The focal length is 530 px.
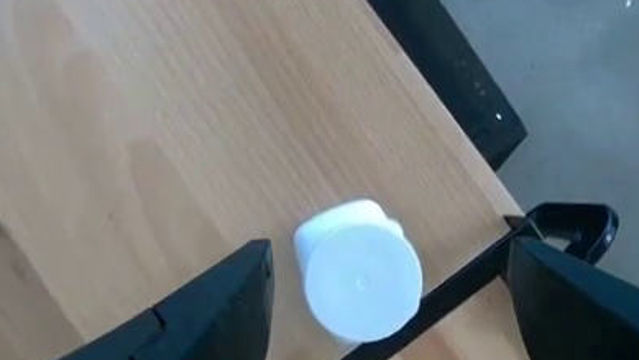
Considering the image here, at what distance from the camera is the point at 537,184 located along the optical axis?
124.9 cm

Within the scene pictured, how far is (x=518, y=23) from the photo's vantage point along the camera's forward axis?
1.27m

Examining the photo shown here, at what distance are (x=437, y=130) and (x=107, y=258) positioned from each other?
6.73 inches

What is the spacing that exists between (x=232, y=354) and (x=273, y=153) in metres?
0.19

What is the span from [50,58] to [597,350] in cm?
27.0

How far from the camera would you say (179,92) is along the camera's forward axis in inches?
10.41

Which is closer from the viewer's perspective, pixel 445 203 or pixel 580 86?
pixel 445 203

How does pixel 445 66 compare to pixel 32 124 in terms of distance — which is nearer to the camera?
pixel 32 124

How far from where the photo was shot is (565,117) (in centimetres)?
126.2

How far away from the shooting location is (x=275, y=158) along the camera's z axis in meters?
0.26

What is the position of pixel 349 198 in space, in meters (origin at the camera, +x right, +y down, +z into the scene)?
(0.015, 0.009, 0.261)

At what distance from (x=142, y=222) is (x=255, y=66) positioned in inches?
3.66

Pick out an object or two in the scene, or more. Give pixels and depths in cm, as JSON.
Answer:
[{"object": "white bottle", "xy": [358, 272], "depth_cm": 17.4}]

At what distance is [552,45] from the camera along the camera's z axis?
4.178ft

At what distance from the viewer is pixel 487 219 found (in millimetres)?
261

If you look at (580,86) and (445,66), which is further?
(580,86)

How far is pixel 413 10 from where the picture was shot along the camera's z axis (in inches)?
30.58

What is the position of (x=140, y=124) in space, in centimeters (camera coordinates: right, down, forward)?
(-8.6, -2.7, 26.3)
